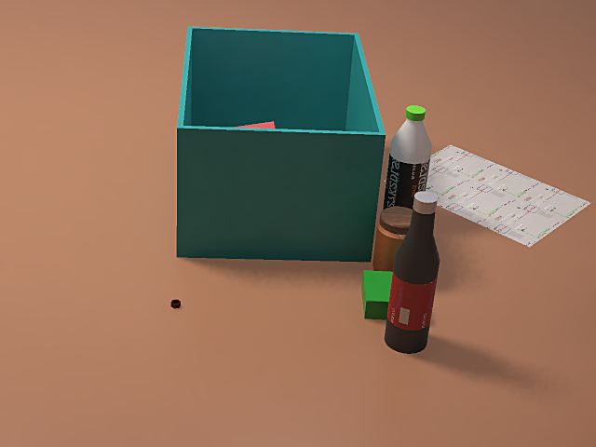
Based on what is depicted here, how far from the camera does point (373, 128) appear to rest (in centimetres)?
160.9

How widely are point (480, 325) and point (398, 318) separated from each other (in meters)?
0.157

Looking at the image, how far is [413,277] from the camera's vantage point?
1.403 m

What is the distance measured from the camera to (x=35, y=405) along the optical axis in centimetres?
133.1

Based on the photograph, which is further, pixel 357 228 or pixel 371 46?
pixel 371 46

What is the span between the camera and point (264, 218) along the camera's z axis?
5.277 feet

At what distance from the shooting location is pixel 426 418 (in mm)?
1356

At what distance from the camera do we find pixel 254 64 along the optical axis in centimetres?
189.9

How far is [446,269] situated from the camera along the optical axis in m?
1.655

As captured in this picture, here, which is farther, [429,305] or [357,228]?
[357,228]

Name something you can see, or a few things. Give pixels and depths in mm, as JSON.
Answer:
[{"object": "bottle", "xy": [413, 280], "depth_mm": 1406}]

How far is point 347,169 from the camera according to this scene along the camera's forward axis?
157.2 centimetres

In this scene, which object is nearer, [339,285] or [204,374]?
[204,374]

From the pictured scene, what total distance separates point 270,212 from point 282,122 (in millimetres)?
395

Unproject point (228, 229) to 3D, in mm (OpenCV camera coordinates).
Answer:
(-105, 9, 1615)

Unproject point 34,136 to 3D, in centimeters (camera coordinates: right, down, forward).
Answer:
(-48.0, -15.9, 195.0)

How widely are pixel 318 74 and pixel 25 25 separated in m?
0.835

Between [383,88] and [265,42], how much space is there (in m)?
0.425
